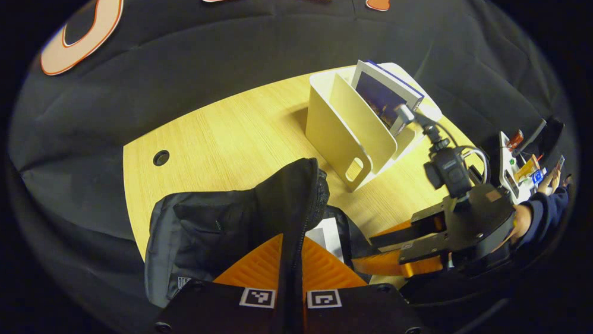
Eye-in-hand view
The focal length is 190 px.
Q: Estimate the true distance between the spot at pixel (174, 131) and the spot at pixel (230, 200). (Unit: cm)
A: 33.9
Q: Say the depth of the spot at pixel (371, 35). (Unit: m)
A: 0.537
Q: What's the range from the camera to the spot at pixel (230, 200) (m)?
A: 0.371
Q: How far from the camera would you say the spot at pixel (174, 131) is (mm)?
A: 495
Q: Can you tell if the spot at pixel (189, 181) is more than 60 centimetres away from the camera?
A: no
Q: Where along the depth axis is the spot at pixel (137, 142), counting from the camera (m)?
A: 0.459
